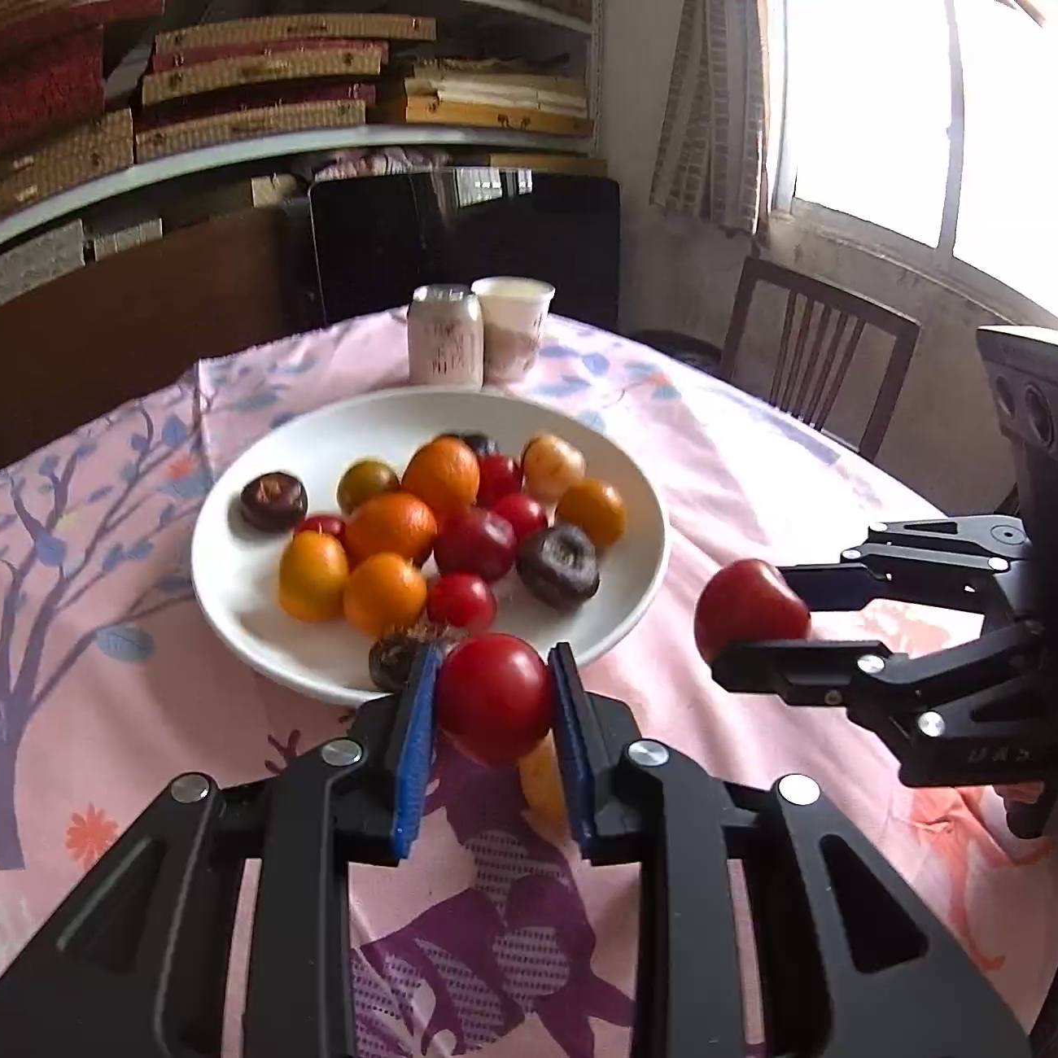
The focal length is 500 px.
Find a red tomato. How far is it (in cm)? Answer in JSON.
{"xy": [491, 688], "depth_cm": 10.5}
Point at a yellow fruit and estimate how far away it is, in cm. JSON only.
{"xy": [311, 570], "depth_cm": 21.2}
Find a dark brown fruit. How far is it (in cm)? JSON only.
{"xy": [275, 501], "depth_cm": 26.7}
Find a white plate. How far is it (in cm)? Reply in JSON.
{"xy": [234, 563], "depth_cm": 23.7}
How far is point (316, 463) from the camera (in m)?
0.314
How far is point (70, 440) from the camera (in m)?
0.358
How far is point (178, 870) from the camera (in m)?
0.047
